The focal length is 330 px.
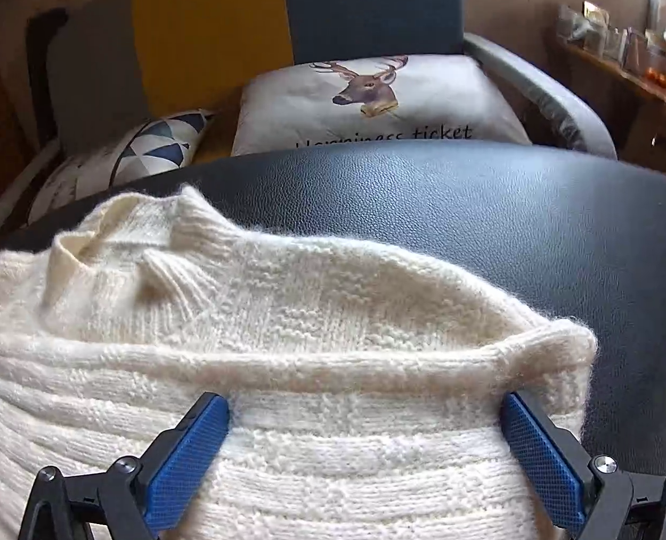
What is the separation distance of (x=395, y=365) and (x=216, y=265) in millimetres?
102

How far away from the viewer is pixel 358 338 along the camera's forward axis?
128 millimetres

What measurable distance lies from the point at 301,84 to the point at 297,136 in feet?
0.41

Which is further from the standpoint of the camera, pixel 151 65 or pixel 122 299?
pixel 151 65

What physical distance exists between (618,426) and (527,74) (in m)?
0.52

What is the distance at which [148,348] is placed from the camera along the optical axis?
0.13 meters

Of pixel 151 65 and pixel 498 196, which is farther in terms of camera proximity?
pixel 151 65

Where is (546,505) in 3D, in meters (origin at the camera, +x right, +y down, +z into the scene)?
(0.058, 0.065, 0.059)

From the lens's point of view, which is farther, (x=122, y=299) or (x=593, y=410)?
(x=122, y=299)

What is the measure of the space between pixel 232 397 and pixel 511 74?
591 mm

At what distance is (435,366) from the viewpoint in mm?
105

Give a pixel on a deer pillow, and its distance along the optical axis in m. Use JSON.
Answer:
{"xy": [375, 101], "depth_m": 0.483}

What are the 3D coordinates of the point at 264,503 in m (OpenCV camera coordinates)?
(-0.025, 0.076, 0.086)

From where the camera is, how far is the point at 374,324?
0.13 meters

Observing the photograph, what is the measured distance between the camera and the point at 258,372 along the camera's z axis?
0.12 meters

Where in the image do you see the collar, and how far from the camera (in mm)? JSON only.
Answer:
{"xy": [98, 239], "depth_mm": 190}

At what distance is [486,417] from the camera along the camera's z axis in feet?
0.32

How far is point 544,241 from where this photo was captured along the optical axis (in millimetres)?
165

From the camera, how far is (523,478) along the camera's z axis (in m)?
0.08
